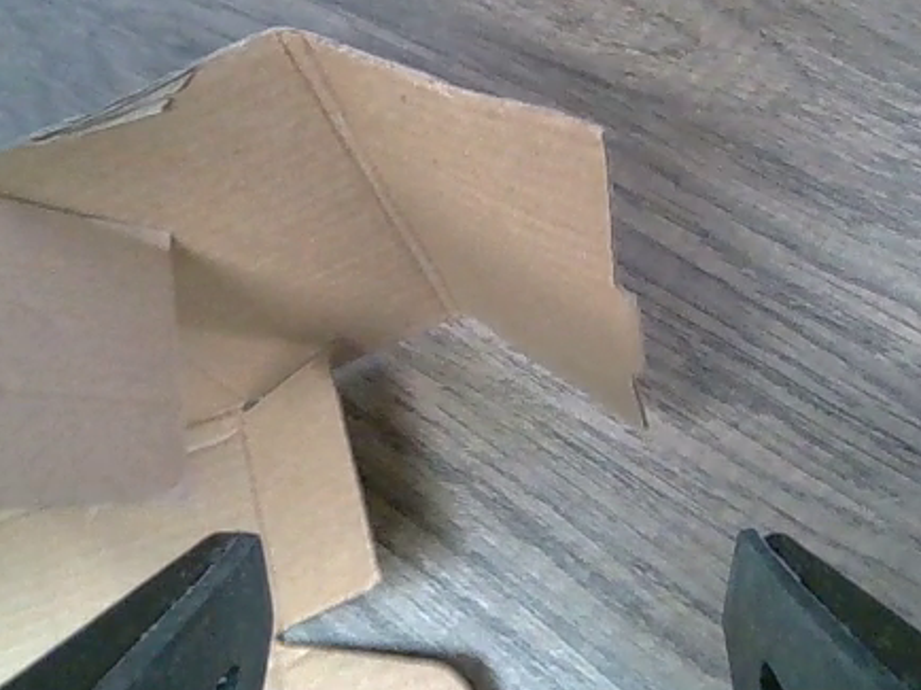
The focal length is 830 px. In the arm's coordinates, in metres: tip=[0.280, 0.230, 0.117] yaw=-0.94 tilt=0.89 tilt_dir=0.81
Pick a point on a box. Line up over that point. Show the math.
Box: pixel (79, 338)
Where the gripper would land: (595, 626)
Error right in the picture ~ -0.077 m
Error up in the picture ~ 0.041 m
Picture right, in the arm's axes = (cos(yaw), sin(yaw)) = (cos(-0.94), sin(-0.94)) = (0.590, -0.808)
Picture up, in the arm's axes = (-sin(yaw), cos(yaw)) = (0.808, 0.590)
Move = error right * picture right + error up * picture up = -0.077 * (0.590, -0.808) + 0.041 * (0.808, 0.590) = (-0.012, 0.086) m
Target = tip + move = (0.280, 0.230) + (-0.012, 0.086) = (0.268, 0.316) m
Length of the move = sqrt((-0.012)**2 + 0.086**2) = 0.087 m
Lined up before moving (within 0.02 m)? 0.087 >= 0.02, so no
